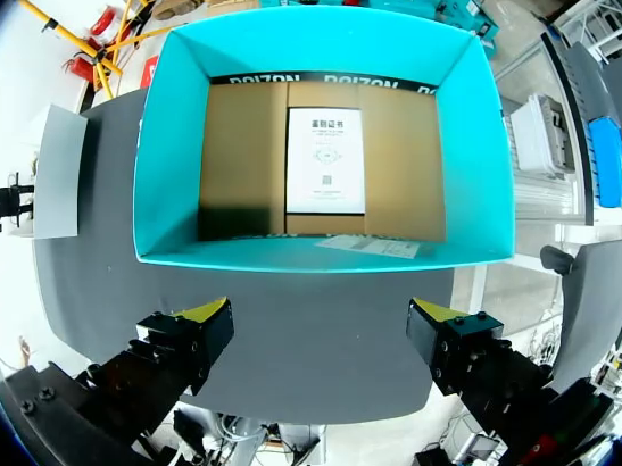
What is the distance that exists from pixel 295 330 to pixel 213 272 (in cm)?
15.9

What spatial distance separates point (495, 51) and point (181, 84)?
6.002ft

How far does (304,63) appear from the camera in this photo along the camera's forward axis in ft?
0.93

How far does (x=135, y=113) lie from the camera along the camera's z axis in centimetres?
34.7

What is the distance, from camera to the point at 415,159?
0.33 metres

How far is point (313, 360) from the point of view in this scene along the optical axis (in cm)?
36.5

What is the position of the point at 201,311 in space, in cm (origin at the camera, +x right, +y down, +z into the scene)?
(-4.9, 3.5, 9.5)

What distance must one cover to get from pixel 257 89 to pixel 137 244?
293 mm

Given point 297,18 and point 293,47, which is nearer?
point 297,18

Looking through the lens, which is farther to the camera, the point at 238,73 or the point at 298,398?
the point at 298,398

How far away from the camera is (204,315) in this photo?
91 millimetres

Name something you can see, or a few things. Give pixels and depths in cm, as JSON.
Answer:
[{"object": "white paper sheet", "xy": [323, 159], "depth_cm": 34.2}, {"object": "teal shoebox", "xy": [174, 155], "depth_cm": 26.3}]

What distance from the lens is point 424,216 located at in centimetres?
33.9

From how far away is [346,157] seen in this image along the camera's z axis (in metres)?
0.34

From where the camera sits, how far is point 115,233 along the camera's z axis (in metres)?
0.36

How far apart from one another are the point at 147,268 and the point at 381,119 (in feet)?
1.57

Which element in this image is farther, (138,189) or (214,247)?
(214,247)

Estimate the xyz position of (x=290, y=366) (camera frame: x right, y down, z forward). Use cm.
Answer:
(-3.7, 23.0, 36.7)
